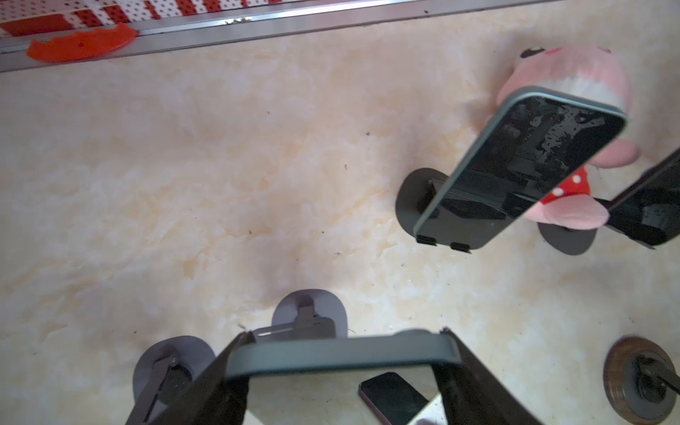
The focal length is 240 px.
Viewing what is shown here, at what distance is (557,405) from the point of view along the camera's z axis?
282 mm

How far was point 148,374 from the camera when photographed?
24.3 centimetres

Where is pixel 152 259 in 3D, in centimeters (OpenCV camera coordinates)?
(-20.7, 5.0, 25.5)

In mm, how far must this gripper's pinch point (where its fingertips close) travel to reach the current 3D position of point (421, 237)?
164

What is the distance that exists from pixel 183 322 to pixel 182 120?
0.208 metres

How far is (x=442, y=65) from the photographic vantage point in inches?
12.24

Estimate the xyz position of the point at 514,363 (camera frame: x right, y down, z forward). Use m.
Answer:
(0.199, 0.169, 0.282)

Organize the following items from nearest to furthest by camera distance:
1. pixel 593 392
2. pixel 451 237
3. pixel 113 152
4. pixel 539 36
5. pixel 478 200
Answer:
pixel 478 200
pixel 451 237
pixel 113 152
pixel 593 392
pixel 539 36

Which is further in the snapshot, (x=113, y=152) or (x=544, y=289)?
(x=544, y=289)

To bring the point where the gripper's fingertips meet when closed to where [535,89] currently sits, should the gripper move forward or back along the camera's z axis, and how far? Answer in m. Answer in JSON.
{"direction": "forward", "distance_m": 0.032}

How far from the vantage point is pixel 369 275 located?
10.87 inches

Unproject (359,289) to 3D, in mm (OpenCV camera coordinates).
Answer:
(16, 85, 273)

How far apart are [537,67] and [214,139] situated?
0.362 m

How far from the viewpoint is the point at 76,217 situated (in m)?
0.252

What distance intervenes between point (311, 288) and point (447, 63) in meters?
0.314

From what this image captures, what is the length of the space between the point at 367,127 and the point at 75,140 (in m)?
0.322

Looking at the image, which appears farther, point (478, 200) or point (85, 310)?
point (85, 310)

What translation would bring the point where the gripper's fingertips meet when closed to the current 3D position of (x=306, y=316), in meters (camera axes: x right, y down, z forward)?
(-0.040, 0.053, 0.155)

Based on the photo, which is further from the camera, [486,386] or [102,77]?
[102,77]

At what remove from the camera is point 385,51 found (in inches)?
12.02

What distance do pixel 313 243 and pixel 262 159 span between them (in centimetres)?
10.7

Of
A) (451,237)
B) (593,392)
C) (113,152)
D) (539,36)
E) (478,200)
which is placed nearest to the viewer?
(478,200)

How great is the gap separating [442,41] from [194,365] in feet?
1.518

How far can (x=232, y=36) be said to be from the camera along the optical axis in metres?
0.305

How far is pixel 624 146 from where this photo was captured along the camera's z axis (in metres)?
0.233

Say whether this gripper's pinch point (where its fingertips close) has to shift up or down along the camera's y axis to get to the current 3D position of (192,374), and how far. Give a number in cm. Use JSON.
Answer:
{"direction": "down", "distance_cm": 10.9}

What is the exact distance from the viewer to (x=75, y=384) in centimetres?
23.7
